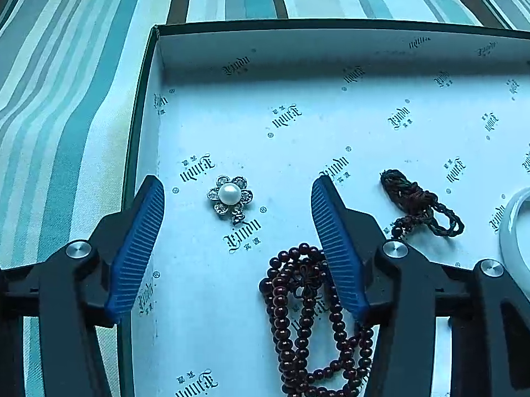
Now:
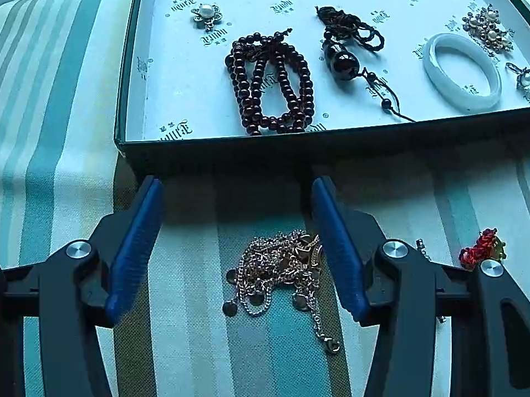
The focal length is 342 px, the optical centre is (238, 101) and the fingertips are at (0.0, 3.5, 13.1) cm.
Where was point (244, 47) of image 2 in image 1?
[286, 268]
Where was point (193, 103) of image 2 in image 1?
[217, 347]
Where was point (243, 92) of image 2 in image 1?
[285, 342]
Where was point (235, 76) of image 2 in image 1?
[275, 313]
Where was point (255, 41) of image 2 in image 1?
[302, 255]
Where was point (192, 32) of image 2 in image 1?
[212, 226]
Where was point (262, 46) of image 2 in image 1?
[310, 263]
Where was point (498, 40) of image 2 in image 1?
out of view
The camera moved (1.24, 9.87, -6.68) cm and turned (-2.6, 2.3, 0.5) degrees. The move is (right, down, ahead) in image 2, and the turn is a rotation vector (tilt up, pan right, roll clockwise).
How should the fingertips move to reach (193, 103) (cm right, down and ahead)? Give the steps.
Same point in image 1: (217, 347)
Lens distortion: too large to triangulate
Depth by eye ≈ 19.0 cm
Right of the camera = (x - centre x) × depth / focal length = (193 - 238) × 19.0 / 342 = -2.5 cm
Down from the camera = (y - centre y) × depth / focal length = (103 - 101) × 19.0 / 342 = 0.1 cm
From the fingertips = (right, down, depth) - fingertips = (-2.5, 0.1, 19.0) - (0.0, 3.5, 13.1) = (-2.5, -3.4, 5.9) cm
Would closing now pinch that exact spot? no
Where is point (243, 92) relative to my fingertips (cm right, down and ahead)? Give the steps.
Same point in image 1: (285, 342)
Lens distortion: too large to triangulate
Depth by eye ≈ 17.7 cm
Right of the camera = (x - centre x) × depth / focal length = (243 - 238) × 17.7 / 342 = 0.3 cm
Down from the camera = (y - centre y) × depth / focal length = (92 - 101) × 17.7 / 342 = -0.5 cm
From the fingertips = (right, down, depth) - fingertips = (0.3, -0.5, 17.7) - (0.0, 3.5, 13.1) = (0.3, -4.0, 4.6) cm
Would closing now pinch that exact spot? no
